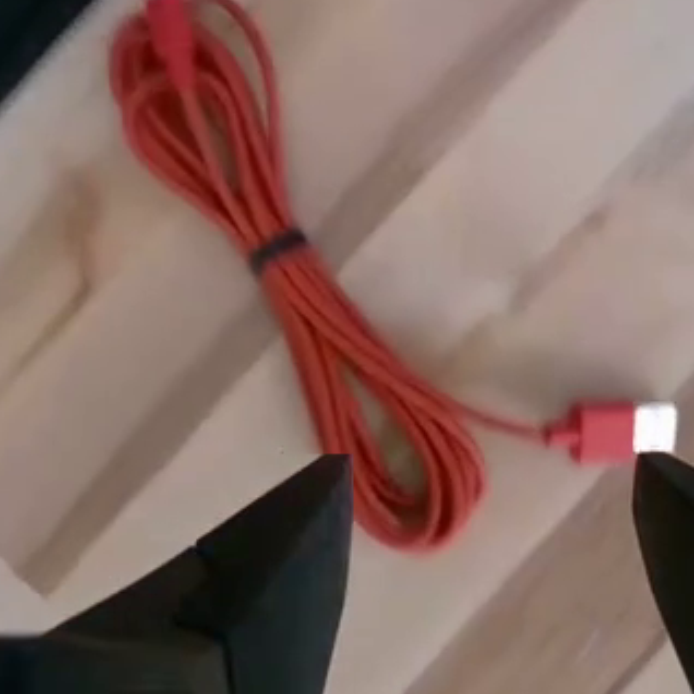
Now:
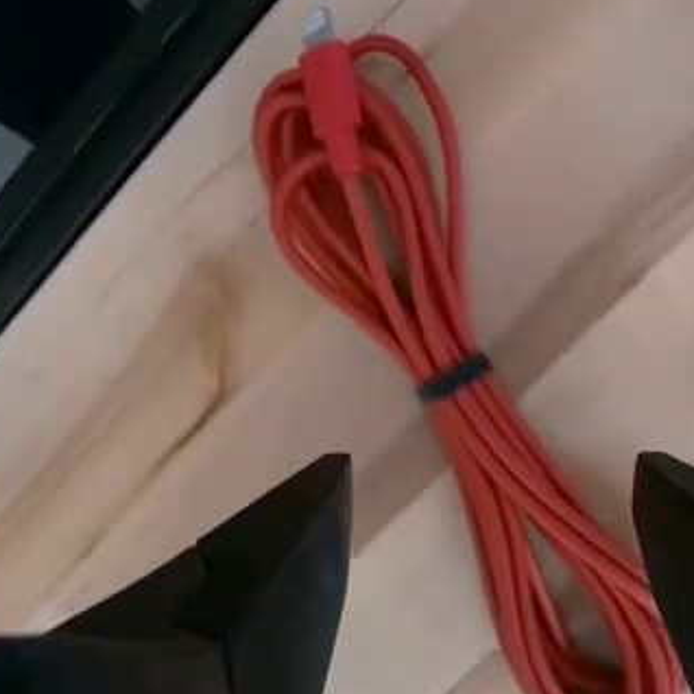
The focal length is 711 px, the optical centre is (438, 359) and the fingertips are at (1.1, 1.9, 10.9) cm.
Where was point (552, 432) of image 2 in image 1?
[364, 300]
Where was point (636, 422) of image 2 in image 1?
[428, 287]
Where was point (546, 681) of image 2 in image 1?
[367, 498]
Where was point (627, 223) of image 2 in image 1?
[409, 136]
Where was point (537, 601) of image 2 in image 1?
[360, 439]
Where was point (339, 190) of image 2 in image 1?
[179, 101]
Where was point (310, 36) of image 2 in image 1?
out of view
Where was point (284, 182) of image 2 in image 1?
[134, 97]
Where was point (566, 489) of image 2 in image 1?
[379, 341]
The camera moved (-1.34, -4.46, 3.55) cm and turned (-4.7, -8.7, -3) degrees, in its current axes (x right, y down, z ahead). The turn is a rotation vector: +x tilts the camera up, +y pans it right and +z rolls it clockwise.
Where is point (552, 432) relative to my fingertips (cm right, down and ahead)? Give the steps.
In image 1: (364, 300)
Lens distortion: small
Without the rotation = (364, 300) rotated by (4.7, 8.7, 3) degrees = (477, 240)
Shift in y = 240 - 432 = -192 px
Pixels from centre = 240 - 359 = -119 px
Depth = (focal length · move down - pixels from centre · move ahead) / shift = (711 · (-4.46) - (-119) · 3.55) / (-192) = (-3171.06 - (-422.45)) / (-192) = -2748.61 / (-192) = 14.3 cm
Right of the camera = (x - centre x) · depth / focal length = (552 - 438) · 14.3 / 711 = 2.3 cm
Down from the camera = (y - centre y) · depth / focal length = (432 - 359) · 14.3 / 711 = 1.5 cm
Offset = (right, down, depth) - fingertips = (2.3, 1.5, 14.3) - (1.1, 1.9, 10.9) = (1.2, -0.4, 3.4) cm
Between the fingers? no
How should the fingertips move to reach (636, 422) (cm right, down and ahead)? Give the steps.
In image 1: (428, 287)
Lens distortion: small
Without the rotation = (428, 287) rotated by (4.7, 8.7, 3) degrees = (543, 229)
Shift in y = 229 - 422 = -193 px
Pixels from centre = 229 - 359 = -130 px
Depth = (focal length · move down - pixels from centre · move ahead) / shift = (711 · (-4.46) - (-130) · 3.55) / (-193) = (-3171.06 - (-461.5)) / (-193) = -2709.56 / (-193) = 14.0 cm
Right of the camera = (x - centre x) · depth / focal length = (636 - 438) · 14.0 / 711 = 3.9 cm
Down from the camera = (y - centre y) · depth / focal length = (422 - 359) · 14.0 / 711 = 1.2 cm
Offset = (right, down, depth) - fingertips = (3.9, 1.2, 14.0) - (1.1, 1.9, 10.9) = (2.8, -0.7, 3.1) cm
Between the fingers? no
